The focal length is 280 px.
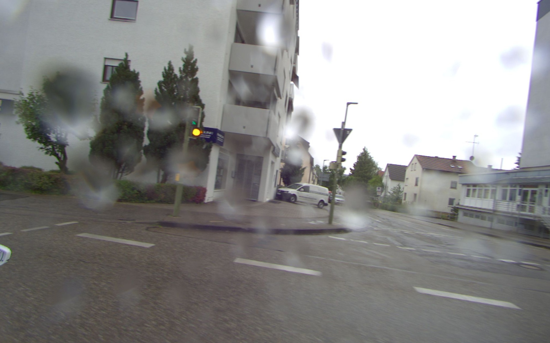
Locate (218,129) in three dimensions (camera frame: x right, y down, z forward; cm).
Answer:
(-246, -205, 1217)

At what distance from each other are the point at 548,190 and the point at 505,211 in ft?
10.9

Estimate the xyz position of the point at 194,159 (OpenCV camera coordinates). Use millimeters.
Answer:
(-2995, -683, 10353)

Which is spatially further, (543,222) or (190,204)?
(543,222)

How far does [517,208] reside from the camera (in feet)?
83.1

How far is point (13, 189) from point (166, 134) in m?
4.60

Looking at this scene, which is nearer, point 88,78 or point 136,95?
point 136,95

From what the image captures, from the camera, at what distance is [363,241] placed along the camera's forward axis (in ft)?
29.1

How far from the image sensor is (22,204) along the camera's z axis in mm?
6895

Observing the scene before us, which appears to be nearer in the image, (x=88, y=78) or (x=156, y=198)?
(x=156, y=198)

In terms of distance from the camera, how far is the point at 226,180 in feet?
52.9

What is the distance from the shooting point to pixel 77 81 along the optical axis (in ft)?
41.7

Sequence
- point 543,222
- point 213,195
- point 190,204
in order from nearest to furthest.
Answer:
point 190,204
point 213,195
point 543,222

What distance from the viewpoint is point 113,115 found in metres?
8.82

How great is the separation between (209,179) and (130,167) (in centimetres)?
351

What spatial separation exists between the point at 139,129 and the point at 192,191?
2851 millimetres

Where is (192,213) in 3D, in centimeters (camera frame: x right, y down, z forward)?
(-257, 104, 870)

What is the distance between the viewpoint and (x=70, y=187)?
28.5 feet

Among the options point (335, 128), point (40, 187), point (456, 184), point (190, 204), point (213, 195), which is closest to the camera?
point (40, 187)

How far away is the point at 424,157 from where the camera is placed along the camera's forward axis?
169 feet

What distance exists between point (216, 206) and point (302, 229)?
3.98 m

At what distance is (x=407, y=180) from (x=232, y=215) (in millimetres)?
53759

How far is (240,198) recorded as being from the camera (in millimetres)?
16264
